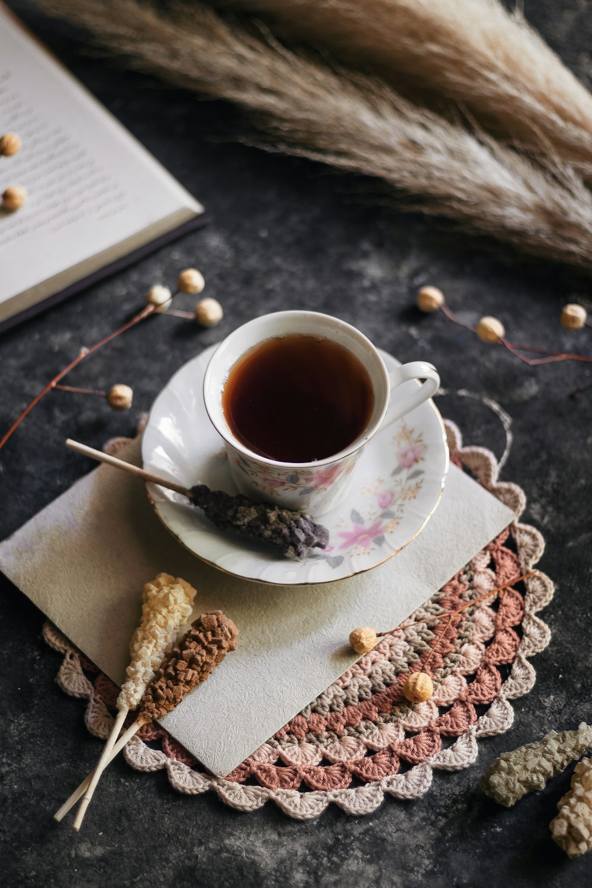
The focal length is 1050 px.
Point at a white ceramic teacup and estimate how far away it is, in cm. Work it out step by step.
Position in the image: (334, 467)
Endpoints: (232, 472), (421, 360)
Size in the image = sqrt((421 - 232)**2 + (472 - 360)**2) = 220 px
Real size ~ 9.9 cm
Depth = focal length * real size / size in the image = 1050 * 9.9 / 220 = 47.2 cm
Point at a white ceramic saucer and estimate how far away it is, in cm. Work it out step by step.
Position in the image: (352, 524)
Endpoints: (145, 468), (435, 508)
Size in the image = sqrt((435 - 145)**2 + (508 - 468)**2) = 293 px
Real size ~ 14.0 cm
Depth = focal length * real size / size in the image = 1050 * 14.0 / 293 = 50.2 cm
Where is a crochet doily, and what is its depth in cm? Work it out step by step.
Position in the image: (370, 692)
Endpoints: (175, 785), (551, 597)
Size in the image = sqrt((551 - 175)**2 + (785 - 597)**2) = 420 px
Real size ~ 19.6 cm
Depth = focal length * real size / size in the image = 1050 * 19.6 / 420 = 49.0 cm
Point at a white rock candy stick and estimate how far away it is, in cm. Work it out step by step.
Position in the image: (145, 657)
Endpoints: (77, 819), (179, 577)
Size in the image = sqrt((179 - 77)**2 + (819 - 577)**2) = 263 px
Real size ~ 11.8 cm
Depth = focal length * real size / size in the image = 1050 * 11.8 / 263 = 47.1 cm
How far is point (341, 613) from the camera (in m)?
0.500
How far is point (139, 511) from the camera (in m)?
0.523
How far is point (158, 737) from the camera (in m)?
0.479
